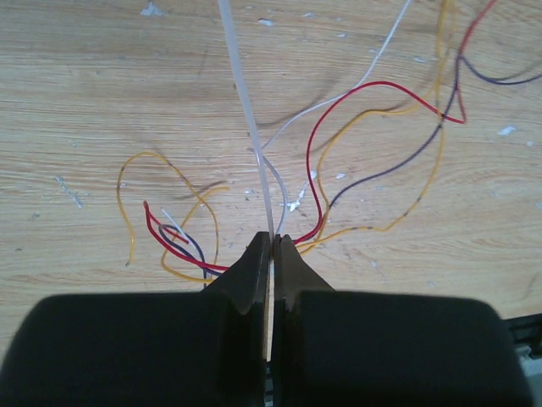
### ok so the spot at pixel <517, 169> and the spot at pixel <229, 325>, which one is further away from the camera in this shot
The spot at pixel <517, 169>

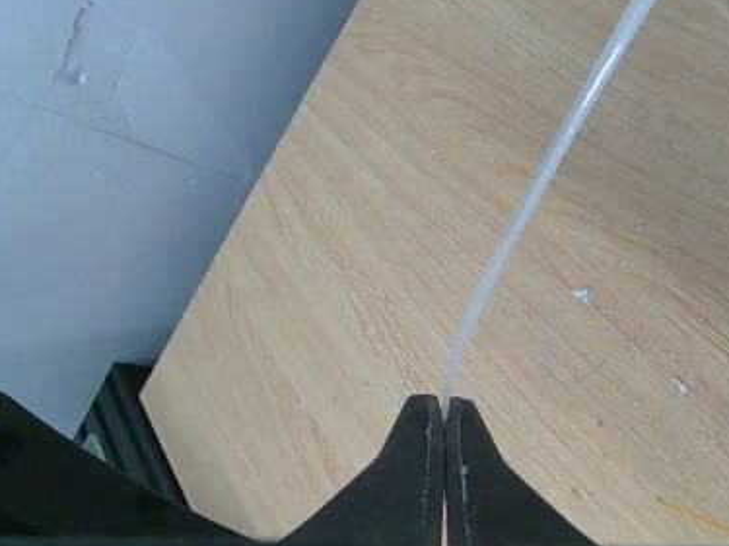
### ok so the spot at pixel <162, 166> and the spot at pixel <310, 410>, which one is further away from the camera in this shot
The spot at pixel <162, 166>

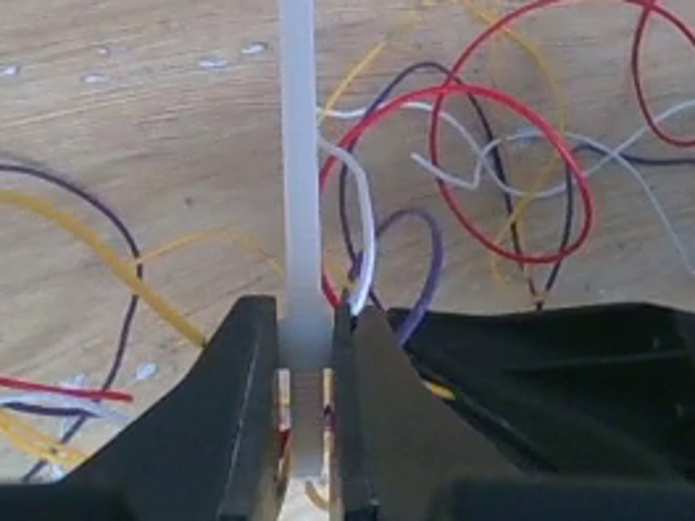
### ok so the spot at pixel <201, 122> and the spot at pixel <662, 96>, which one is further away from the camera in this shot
The spot at pixel <662, 96>

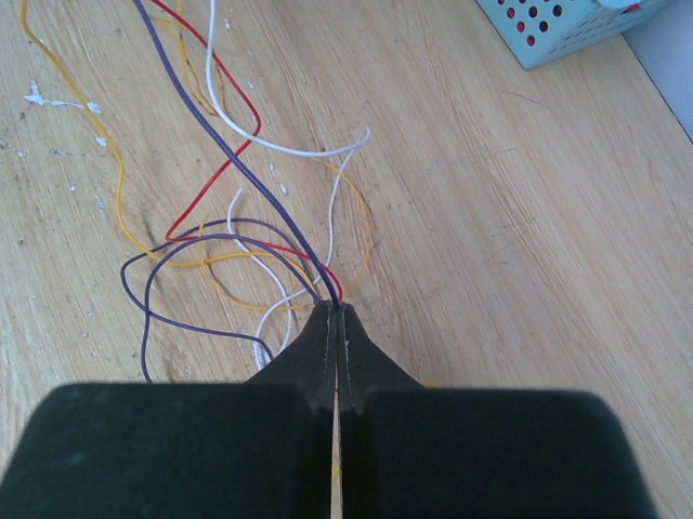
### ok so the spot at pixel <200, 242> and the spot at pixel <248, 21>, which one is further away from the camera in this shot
The spot at pixel <248, 21>

